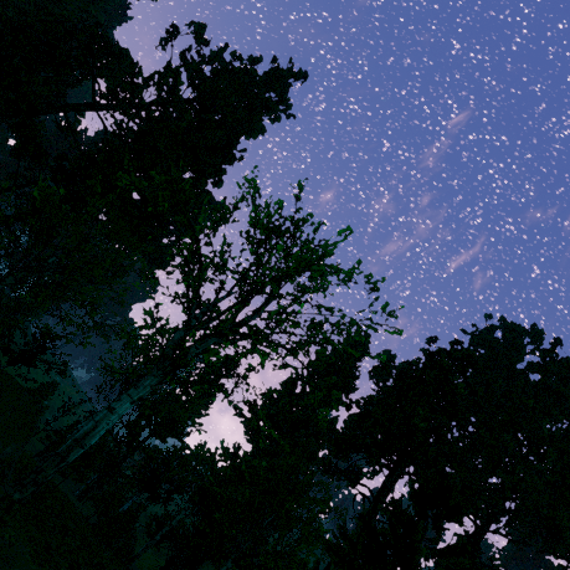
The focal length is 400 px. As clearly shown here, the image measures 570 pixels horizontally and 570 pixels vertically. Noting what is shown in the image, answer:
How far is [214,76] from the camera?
40912 mm

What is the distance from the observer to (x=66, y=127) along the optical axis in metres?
38.3

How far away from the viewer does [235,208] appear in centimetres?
2259

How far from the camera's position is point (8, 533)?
15.3 meters

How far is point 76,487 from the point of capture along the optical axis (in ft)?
191

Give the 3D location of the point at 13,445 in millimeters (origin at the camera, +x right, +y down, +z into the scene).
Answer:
(-9980, 6009, 15215)

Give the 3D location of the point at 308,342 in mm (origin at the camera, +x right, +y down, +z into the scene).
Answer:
(1777, 4036, 27179)

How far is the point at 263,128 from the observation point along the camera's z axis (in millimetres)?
46340

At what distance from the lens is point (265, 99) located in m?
43.6

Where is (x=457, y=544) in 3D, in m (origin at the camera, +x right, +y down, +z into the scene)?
(7.14, 10.69, 15.15)

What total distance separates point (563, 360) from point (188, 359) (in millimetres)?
48933

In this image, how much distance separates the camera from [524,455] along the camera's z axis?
4025 centimetres

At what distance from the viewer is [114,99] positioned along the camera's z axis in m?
42.1
